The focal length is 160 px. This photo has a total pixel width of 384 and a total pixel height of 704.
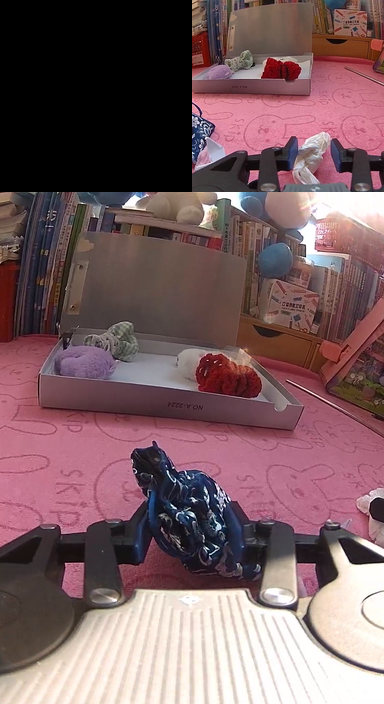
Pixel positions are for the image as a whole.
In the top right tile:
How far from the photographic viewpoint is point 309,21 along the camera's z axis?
0.490 metres

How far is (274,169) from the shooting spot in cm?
7.3

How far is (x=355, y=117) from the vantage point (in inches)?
9.38

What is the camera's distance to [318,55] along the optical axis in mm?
546

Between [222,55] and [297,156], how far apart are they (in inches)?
22.80

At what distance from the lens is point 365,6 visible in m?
0.465

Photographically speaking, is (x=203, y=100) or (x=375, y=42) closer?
(x=203, y=100)

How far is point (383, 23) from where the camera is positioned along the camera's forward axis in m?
0.468

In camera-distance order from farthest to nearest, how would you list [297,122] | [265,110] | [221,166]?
[265,110], [297,122], [221,166]

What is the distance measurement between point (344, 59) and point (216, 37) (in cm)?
49.7

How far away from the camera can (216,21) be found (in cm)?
53.8

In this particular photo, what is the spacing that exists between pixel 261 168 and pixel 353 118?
0.202 meters

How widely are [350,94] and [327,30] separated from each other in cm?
35.9

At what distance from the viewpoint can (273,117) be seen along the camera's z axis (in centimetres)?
25.5

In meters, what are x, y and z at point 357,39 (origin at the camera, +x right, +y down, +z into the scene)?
(0.235, -0.200, 0.498)

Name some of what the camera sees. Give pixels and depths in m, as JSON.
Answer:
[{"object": "white wad", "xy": [311, 156], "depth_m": 0.137}]

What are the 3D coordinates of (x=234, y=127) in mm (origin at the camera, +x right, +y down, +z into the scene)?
(-83, 47, 235)

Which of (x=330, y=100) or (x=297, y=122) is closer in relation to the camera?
(x=297, y=122)
